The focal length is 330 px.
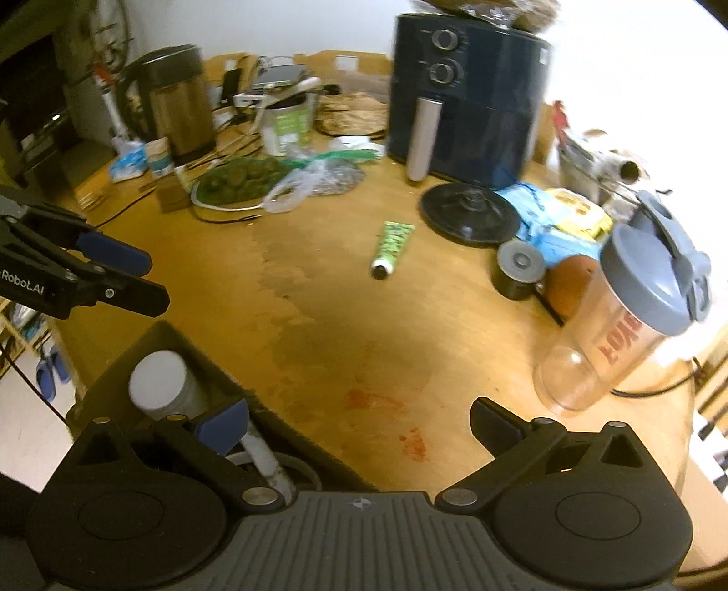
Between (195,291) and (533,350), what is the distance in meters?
0.353

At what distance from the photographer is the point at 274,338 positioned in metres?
0.302

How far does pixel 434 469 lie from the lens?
219 millimetres

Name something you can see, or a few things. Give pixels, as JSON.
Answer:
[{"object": "dark bin", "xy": [182, 359]}, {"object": "white-lidded jar", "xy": [159, 384]}]

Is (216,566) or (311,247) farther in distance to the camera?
(311,247)

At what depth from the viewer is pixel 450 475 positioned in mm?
214

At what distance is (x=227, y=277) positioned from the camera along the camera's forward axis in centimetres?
35.9

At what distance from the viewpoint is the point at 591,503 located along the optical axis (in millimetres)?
46

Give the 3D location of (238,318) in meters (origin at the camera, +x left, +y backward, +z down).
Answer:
(0.121, -0.320, 0.004)

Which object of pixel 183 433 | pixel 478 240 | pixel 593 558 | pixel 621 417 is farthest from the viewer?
pixel 478 240

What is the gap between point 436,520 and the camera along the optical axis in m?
0.050

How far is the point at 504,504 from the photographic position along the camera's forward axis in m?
0.051

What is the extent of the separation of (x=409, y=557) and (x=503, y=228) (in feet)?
1.218

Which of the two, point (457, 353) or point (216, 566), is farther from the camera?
point (457, 353)

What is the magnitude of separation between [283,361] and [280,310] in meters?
0.058

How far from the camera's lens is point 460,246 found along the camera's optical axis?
1.181ft

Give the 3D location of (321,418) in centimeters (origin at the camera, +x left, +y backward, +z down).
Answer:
(3.0, -25.0, 8.0)

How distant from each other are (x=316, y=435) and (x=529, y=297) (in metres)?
0.237
